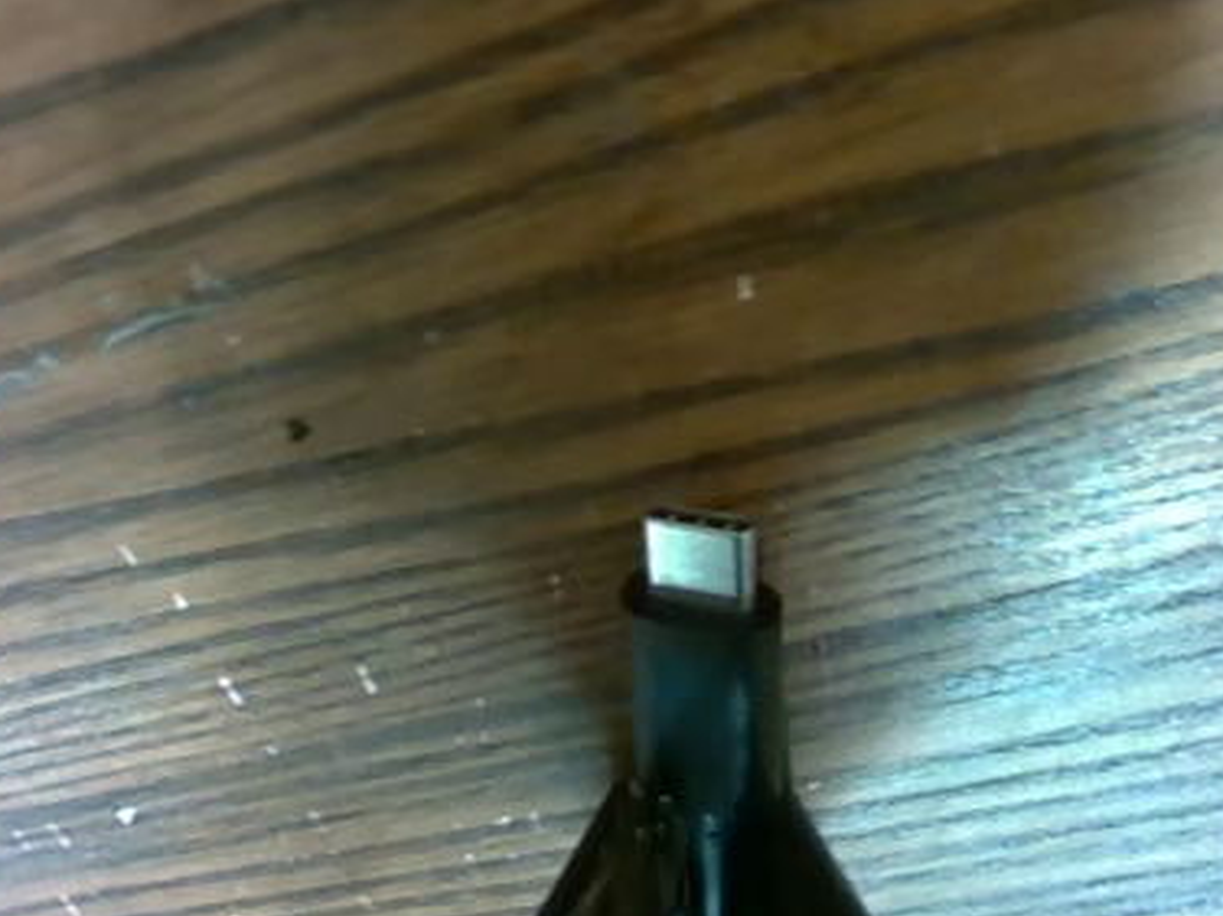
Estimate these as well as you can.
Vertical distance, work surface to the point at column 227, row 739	0 cm
